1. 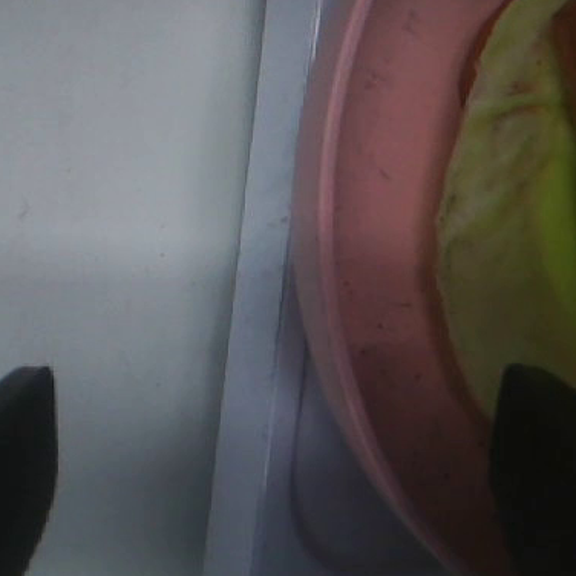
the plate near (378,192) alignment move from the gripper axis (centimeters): 2 right, then 2 up
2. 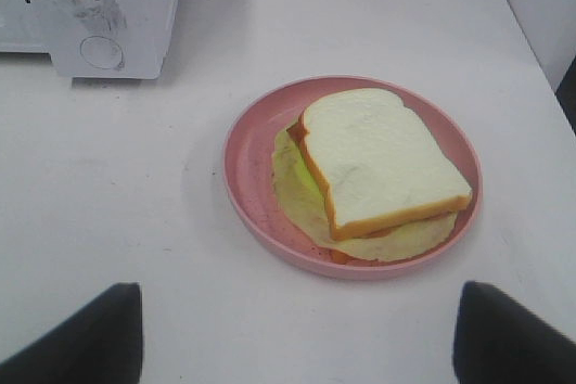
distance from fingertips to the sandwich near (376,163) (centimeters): 30
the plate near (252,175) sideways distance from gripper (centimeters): 3 left
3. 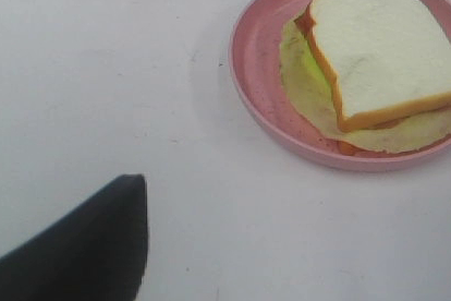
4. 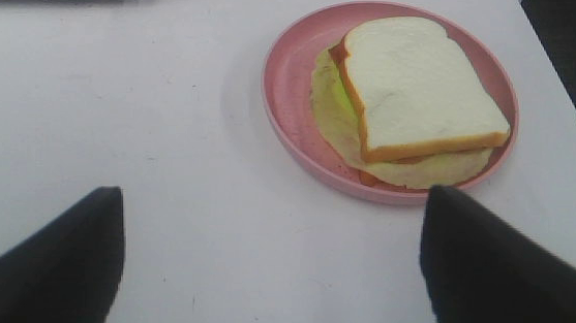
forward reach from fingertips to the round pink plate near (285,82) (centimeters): 33
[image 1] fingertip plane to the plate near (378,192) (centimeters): 6
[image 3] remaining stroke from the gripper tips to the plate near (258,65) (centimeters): 33
